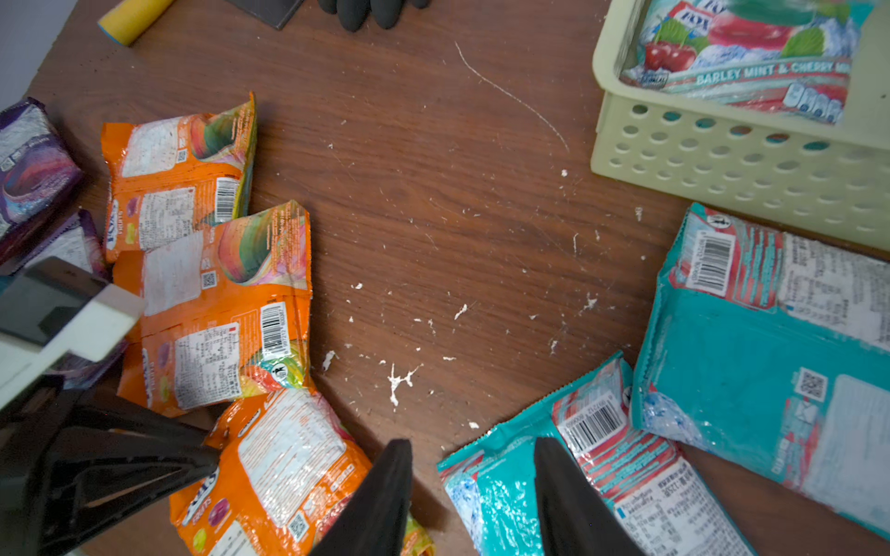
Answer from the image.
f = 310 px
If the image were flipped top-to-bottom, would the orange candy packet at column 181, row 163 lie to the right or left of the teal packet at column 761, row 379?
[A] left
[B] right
[A]
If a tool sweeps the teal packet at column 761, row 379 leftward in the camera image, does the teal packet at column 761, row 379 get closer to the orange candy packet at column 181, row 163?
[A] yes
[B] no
[A]
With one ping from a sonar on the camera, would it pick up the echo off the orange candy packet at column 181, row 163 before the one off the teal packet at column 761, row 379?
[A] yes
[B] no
[B]
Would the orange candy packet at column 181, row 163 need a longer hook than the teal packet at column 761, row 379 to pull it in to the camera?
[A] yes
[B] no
[A]
